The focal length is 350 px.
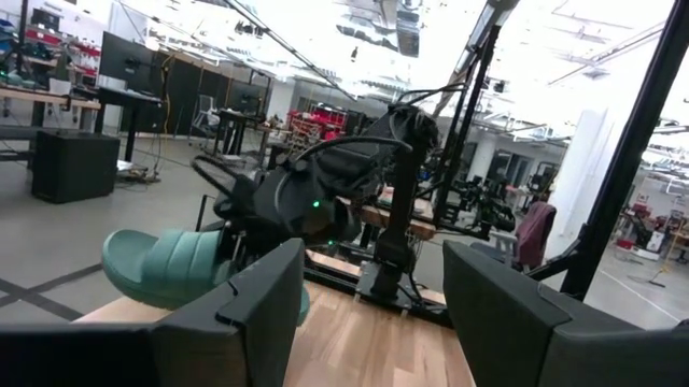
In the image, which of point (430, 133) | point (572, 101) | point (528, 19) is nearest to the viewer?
point (430, 133)

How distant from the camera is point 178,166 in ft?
16.791

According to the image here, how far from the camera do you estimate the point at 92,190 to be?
3.121 m

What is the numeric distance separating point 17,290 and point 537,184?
17.188 feet

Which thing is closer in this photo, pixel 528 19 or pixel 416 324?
pixel 416 324

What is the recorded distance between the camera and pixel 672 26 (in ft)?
1.903

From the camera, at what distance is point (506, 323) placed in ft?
0.235

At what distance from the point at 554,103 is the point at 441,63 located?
1.592 metres

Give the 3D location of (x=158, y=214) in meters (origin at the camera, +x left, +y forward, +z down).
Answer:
(1.737, 3.203, 0.169)

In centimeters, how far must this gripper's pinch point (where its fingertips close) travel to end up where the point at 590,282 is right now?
74.5

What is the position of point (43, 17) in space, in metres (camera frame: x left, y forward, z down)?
(3.205, 3.652, -1.888)

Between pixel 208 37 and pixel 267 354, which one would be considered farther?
pixel 208 37

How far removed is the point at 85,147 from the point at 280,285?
3.653m

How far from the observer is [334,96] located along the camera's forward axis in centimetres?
532.6

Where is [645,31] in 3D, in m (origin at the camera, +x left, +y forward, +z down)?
(-3.178, 3.674, -1.753)

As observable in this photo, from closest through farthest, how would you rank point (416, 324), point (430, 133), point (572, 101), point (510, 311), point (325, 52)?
point (510, 311) → point (430, 133) → point (416, 324) → point (572, 101) → point (325, 52)

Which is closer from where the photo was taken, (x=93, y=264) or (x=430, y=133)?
(x=430, y=133)

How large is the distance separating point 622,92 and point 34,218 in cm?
580.2

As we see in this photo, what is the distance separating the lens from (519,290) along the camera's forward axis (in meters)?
0.071

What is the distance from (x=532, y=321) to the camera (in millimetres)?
63

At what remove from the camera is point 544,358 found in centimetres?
6.1

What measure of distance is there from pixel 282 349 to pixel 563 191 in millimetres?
4894

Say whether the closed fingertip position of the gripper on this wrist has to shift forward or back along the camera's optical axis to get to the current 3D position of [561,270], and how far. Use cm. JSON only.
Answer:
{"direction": "forward", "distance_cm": 57.7}

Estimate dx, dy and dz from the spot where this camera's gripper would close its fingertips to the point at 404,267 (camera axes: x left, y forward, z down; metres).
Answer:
(-0.115, 0.653, 0.136)

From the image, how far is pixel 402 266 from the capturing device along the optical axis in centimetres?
76.0

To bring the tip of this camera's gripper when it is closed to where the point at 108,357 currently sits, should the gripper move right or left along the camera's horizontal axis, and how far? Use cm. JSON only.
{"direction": "left", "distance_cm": 3.3}

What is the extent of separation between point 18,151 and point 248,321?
4.155 metres
